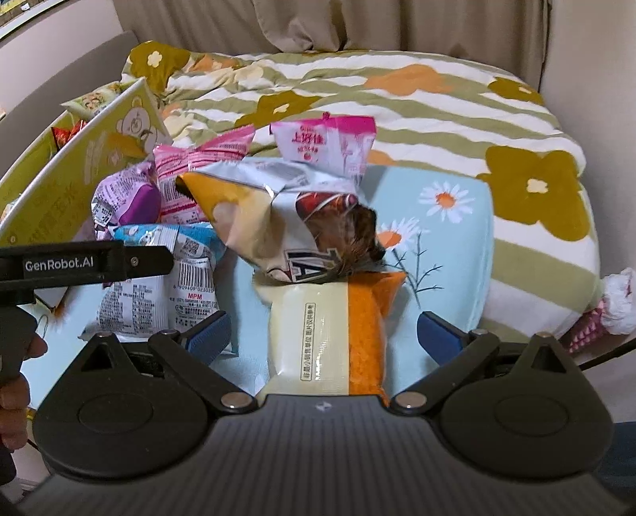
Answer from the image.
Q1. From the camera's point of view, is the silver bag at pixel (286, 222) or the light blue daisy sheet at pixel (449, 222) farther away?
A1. the light blue daisy sheet

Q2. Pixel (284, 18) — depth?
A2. 1.013 m

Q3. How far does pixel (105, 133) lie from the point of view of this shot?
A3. 0.262 m

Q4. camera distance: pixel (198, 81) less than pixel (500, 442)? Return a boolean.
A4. false

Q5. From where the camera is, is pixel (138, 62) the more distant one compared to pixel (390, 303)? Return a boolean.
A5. true

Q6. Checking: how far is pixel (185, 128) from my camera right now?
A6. 0.793 m

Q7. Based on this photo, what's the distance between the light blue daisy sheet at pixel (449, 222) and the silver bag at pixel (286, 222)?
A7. 0.156 m

